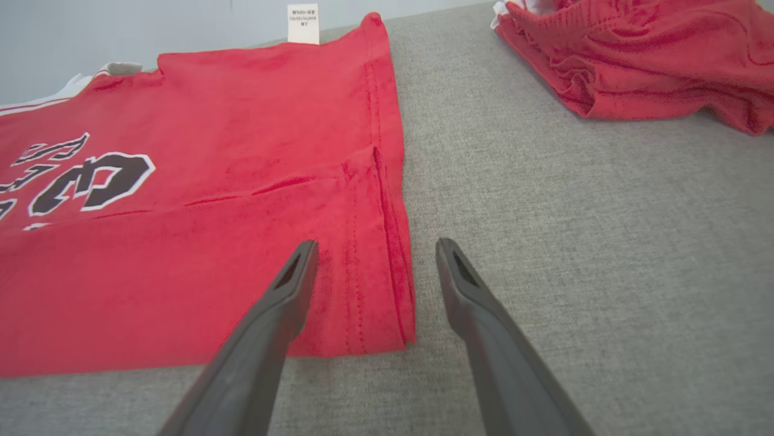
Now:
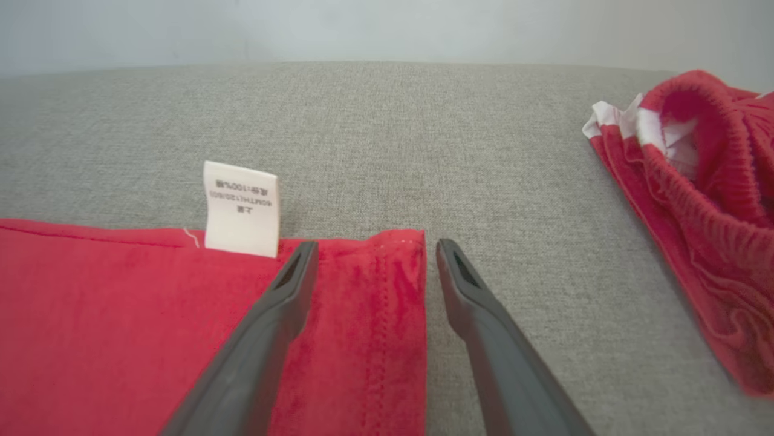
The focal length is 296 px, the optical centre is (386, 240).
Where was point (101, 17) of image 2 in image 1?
[122, 48]
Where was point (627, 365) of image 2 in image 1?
[477, 130]
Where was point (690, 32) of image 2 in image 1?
out of view
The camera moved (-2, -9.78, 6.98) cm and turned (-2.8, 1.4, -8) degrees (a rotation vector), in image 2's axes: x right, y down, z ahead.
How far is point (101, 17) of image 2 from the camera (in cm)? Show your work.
Same point in image 1: (122, 48)
Lens distortion: too large to triangulate
Depth by eye ≈ 34.9 cm
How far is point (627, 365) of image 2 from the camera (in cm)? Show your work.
Same point in image 1: (477, 130)
Lens distortion: too large to triangulate
Depth by eye ≈ 8.7 cm
